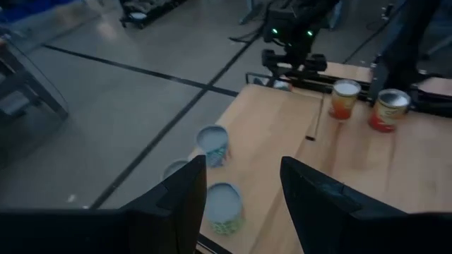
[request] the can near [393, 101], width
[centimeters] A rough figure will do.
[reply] 7 cm
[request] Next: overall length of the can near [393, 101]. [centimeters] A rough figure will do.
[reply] 11 cm
